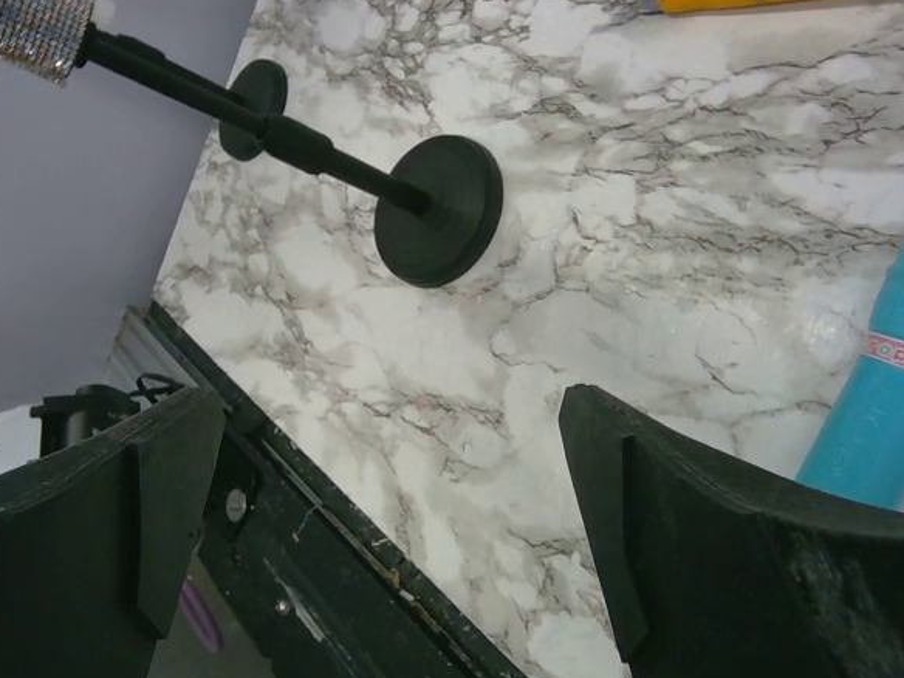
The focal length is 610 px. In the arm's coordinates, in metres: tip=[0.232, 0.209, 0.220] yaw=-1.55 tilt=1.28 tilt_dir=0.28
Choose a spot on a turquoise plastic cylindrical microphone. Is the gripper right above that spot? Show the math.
Turquoise plastic cylindrical microphone: at (855, 462)
Where the gripper would land: (687, 452)
Offset right in the image ≈ 0.071 m
Offset up in the image ≈ -0.011 m
Image right, in the arm's axes = (cos(yaw), sin(yaw)) = (cos(-1.55), sin(-1.55)) = (0.021, -1.000)
Image up, in the arm's axes = (-sin(yaw), cos(yaw)) = (1.000, 0.021)
Move = offset right × image right + offset up × image up = 0.071 × (0.021, -1.000) + (-0.011) × (1.000, 0.021) = (-0.010, -0.071) m
Goal = tip + move = (0.232, 0.209) + (-0.010, -0.071) = (0.222, 0.138) m
Distance to move = √((-0.010)² + (-0.071)²) = 0.072 m
Lined up (within 0.02 m)? 0.072 ≥ 0.02, so no
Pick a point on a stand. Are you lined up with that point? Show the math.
Stand: at (438, 208)
Where the gripper would land: (687, 452)
Offset right in the image ≈ -0.132 m
Offset up in the image ≈ 0.173 m
Image right, in the arm's axes = (cos(yaw), sin(yaw)) = (cos(-1.55), sin(-1.55)) = (0.021, -1.000)
Image up, in the arm's axes = (-sin(yaw), cos(yaw)) = (1.000, 0.021)
Move = offset right × image right + offset up × image up = -0.132 × (0.021, -1.000) + 0.173 × (1.000, 0.021) = (0.170, 0.136) m
Goal = tip + move = (0.232, 0.209) + (0.170, 0.136) = (0.402, 0.345) m
Distance to move = √(0.170² + 0.136²) = 0.218 m
Lined up (within 0.02 m)? 0.218 ≥ 0.02, so no
